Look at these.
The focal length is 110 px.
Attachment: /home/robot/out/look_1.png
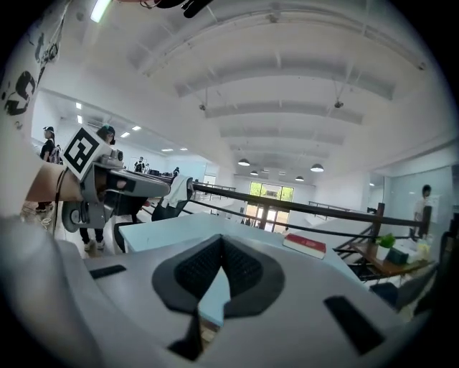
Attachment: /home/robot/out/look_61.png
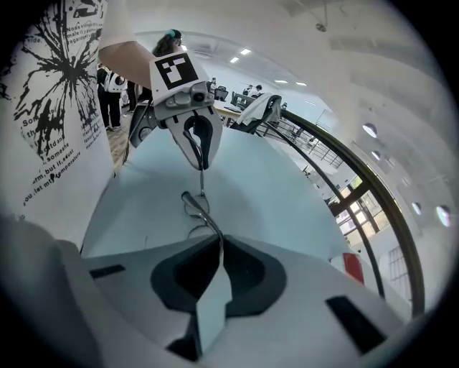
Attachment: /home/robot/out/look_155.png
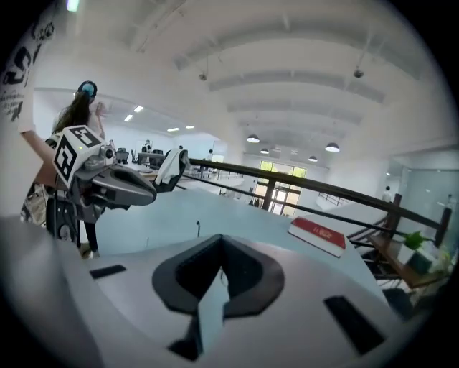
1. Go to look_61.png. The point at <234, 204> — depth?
0.27 metres
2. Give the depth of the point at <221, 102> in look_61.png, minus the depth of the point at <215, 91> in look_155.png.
-1.63 metres
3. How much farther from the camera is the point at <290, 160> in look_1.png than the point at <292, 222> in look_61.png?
5.56 metres
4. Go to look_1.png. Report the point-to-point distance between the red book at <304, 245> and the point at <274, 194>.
5.93 metres
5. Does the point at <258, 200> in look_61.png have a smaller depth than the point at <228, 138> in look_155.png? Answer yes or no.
Yes
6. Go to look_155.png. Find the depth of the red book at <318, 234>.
0.39 metres
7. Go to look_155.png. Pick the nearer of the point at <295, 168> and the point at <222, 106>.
The point at <222, 106>
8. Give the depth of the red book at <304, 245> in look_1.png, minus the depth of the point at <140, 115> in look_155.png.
-3.22 metres
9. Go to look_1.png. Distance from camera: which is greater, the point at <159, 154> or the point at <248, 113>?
The point at <159, 154>
